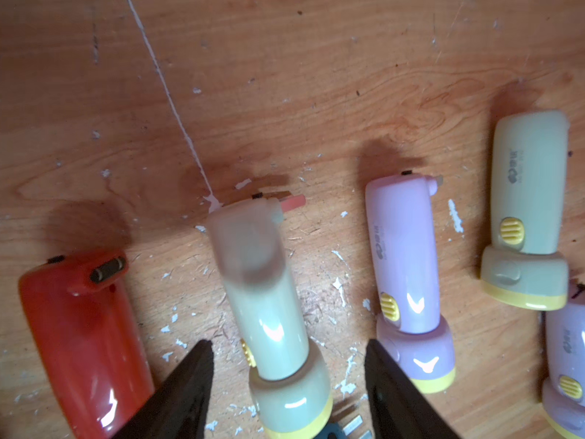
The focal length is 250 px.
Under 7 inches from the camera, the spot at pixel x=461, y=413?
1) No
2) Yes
1) No
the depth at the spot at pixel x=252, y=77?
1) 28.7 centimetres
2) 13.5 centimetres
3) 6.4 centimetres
2) 13.5 centimetres
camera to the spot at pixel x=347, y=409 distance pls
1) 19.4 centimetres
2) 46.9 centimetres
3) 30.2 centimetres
1) 19.4 centimetres
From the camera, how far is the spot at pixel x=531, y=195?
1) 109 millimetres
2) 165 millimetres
2) 165 millimetres
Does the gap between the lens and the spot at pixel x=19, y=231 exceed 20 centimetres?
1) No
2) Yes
1) No
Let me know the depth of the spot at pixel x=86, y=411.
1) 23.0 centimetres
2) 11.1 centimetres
2) 11.1 centimetres
